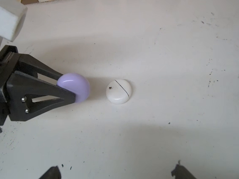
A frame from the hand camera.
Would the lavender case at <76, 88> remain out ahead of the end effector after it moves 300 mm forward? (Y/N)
N
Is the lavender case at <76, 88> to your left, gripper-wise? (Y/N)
Y
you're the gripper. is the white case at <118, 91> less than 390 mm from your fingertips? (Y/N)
Y
